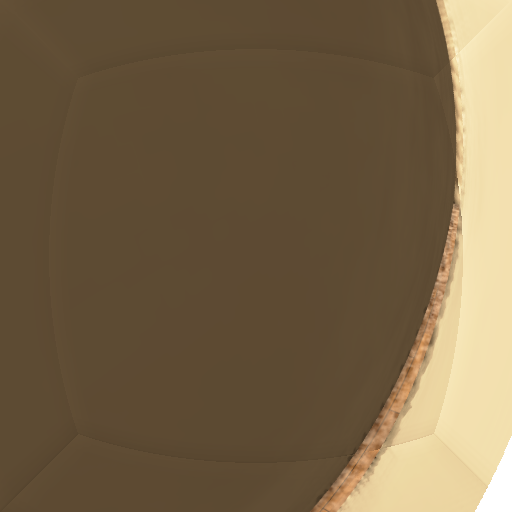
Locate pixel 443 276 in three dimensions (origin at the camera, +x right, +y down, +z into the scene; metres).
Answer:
(1.292, 0.141, 1.494)

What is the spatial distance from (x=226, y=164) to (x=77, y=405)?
96 millimetres

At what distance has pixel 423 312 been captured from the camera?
43.04 inches

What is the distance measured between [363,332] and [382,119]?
0.708ft

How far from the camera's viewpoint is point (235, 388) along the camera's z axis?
118mm

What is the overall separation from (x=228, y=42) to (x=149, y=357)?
115mm

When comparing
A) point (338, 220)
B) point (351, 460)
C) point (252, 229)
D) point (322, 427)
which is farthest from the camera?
point (351, 460)

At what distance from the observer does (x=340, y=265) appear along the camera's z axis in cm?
17.4

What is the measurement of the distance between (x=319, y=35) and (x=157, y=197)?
0.13 meters

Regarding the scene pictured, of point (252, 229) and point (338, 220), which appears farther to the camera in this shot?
point (338, 220)

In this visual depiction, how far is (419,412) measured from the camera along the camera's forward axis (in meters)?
0.07

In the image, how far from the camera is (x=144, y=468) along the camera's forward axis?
84 millimetres

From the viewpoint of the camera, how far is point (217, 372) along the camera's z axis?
0.11 m

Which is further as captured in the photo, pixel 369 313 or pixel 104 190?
pixel 369 313

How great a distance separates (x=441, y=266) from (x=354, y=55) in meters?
1.94

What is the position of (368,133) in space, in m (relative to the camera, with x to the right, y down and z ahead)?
(0.085, -0.093, 0.172)

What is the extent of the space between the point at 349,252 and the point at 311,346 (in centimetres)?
7.1

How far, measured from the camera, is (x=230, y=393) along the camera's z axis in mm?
116

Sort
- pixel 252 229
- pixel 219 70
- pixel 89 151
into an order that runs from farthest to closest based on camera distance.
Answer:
1. pixel 252 229
2. pixel 219 70
3. pixel 89 151

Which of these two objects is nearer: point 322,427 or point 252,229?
point 252,229

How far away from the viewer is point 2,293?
0.04 metres

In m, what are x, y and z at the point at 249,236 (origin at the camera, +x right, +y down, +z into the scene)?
(-0.003, -0.008, 0.103)

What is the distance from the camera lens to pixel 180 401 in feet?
0.31
